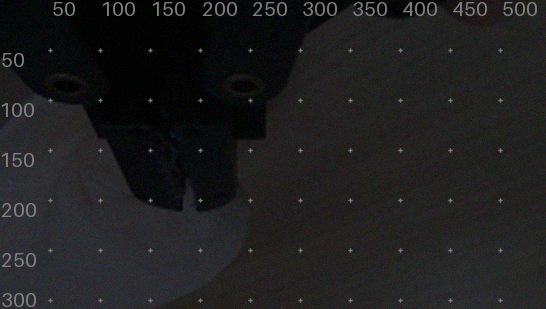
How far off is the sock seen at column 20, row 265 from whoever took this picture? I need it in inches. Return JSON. {"answer_in": 6.0}
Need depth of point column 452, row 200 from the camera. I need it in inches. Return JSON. {"answer_in": 6.6}
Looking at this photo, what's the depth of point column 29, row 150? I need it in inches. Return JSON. {"answer_in": 4.8}
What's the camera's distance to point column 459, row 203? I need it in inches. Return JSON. {"answer_in": 6.6}
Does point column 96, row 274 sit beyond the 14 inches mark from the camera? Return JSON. {"answer": false}
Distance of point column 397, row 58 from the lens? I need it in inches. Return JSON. {"answer_in": 5.7}
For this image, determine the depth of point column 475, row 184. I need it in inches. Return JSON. {"answer_in": 6.5}
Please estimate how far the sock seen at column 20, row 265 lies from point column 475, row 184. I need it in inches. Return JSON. {"answer_in": 5.6}
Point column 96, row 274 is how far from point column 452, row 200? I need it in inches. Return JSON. {"answer_in": 4.4}
